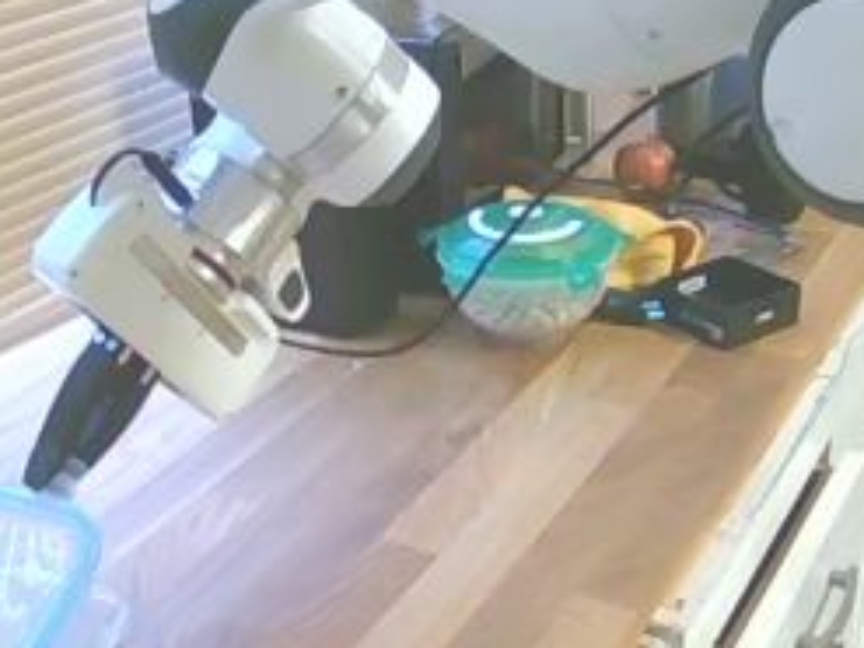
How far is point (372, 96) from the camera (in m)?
0.757
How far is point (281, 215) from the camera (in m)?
0.842
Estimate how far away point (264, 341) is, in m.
0.909
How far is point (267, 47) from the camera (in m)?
0.726
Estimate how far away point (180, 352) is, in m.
0.854
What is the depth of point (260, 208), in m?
0.831
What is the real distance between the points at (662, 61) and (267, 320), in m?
0.371
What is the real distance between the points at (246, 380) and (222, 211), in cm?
13.4
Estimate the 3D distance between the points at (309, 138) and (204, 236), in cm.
10.7
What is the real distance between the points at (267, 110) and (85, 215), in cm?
11.9
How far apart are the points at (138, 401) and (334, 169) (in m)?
0.196
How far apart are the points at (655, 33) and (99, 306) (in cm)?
36.3
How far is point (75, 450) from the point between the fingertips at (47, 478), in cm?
2.6
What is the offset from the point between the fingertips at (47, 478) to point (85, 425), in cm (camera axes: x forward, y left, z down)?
-0.7, -2.5, -3.2
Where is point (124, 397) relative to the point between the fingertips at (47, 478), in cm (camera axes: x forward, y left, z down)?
1.0, -4.4, -4.8
